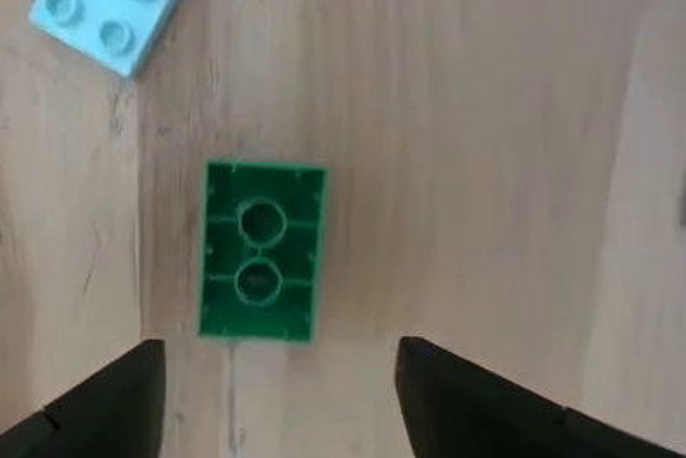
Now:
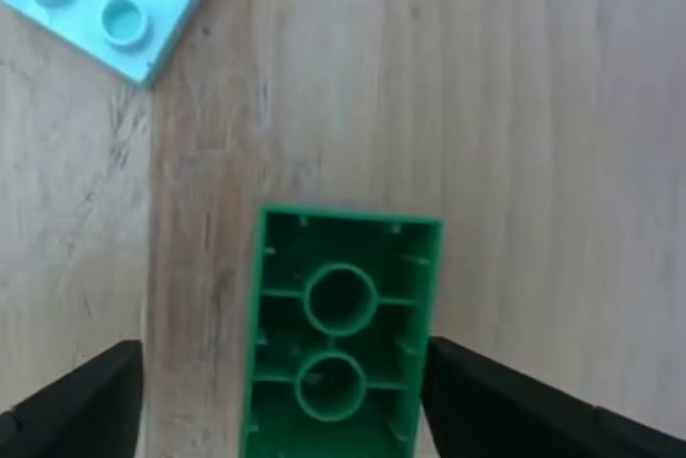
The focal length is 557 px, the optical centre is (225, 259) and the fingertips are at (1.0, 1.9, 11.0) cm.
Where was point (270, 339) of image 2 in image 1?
[215, 250]
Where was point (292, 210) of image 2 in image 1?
[227, 159]
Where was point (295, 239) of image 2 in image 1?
[229, 182]
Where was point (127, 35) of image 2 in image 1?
[117, 44]
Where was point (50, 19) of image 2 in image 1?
[64, 35]
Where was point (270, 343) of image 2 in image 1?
[215, 253]
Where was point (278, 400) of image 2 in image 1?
[223, 293]
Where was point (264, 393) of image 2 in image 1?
[213, 288]
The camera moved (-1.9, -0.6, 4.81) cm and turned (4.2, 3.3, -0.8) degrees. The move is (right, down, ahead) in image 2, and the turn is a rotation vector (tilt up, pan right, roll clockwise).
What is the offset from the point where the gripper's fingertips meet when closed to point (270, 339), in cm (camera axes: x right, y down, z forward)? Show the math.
Match in image 1: (215, 250)
Lens distortion: small
With the camera's turn undone = (215, 250) rotated by (-4.2, -3.3, 0.8) degrees = (183, 291)
Disparity in x = 183 − 270 = -87 px
Pixels from centre = 183 − 225 = -42 px
Depth = (focal length × move right − pixels from centre × move ahead) / disparity = (557 × (-1.9) − (-42) × 4.81) / (-87) = (-1058.3 − (-202.02)) / (-87) = -856.28 / (-87) = 9.8 cm
Right of the camera = (x − centre x) × depth / focal length = (270 − 225) × 9.8 / 557 = 0.8 cm
Down from the camera = (y − centre y) × depth / focal length = (339 − 259) × 9.8 / 557 = 1.4 cm
Offset = (right, down, depth) − fingertips = (0.8, 1.4, 9.8) − (1.0, 1.9, 11.0) = (-0.2, -0.5, -1.2) cm
Between the fingers? yes
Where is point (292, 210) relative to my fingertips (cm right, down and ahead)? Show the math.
Match in image 1: (227, 159)
Lens distortion: small
With the camera's turn undone = (227, 159) rotated by (-4.2, -3.3, 0.8) degrees = (196, 200)
Disparity in x = 196 − 292 = -96 px
Pixels from centre = 196 − 225 = -29 px
Depth = (focal length × move right − pixels from centre × move ahead) / disparity = (557 × (-1.9) − (-29) × 4.81) / (-96) = (-1058.3 − (-139.49)) / (-96) = -918.81 / (-96) = 9.6 cm
Right of the camera = (x − centre x) × depth / focal length = (292 − 225) × 9.6 / 557 = 1.2 cm
Down from the camera = (y − centre y) × depth / focal length = (210 − 259) × 9.6 / 557 = -0.8 cm
Offset = (right, down, depth) − fingertips = (1.2, -0.8, 9.6) − (1.0, 1.9, 11.0) = (0.2, -2.7, -1.4) cm
Between the fingers? no
